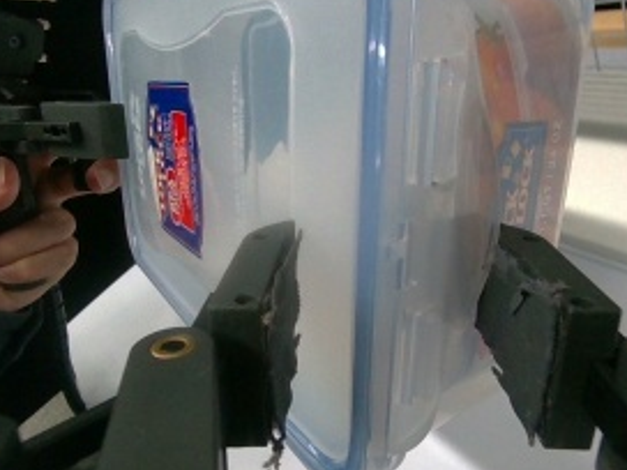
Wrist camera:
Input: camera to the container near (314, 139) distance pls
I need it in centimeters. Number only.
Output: 9.2
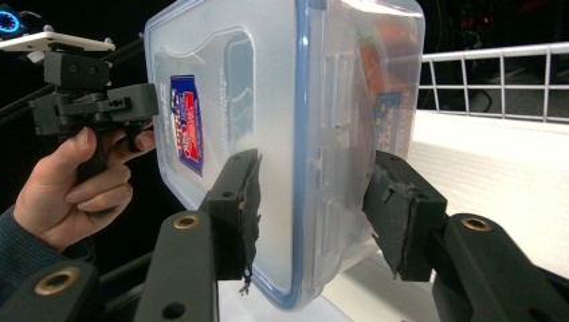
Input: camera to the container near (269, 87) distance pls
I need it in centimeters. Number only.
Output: 9.2
